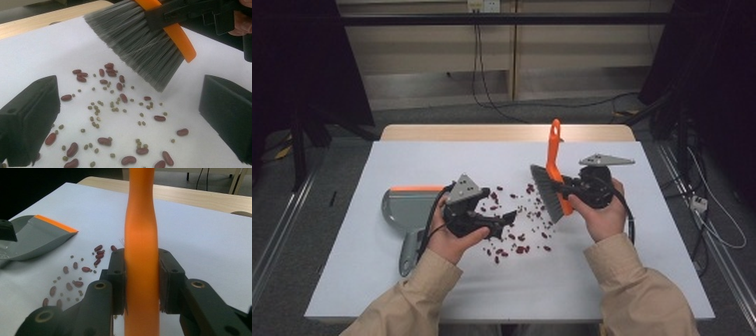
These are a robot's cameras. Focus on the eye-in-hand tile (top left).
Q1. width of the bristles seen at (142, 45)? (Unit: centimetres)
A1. 4.9 centimetres

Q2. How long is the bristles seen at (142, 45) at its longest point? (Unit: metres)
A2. 0.119 metres

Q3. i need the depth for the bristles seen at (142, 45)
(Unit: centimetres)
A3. 19.9 centimetres

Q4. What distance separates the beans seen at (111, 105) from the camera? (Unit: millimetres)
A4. 244 millimetres

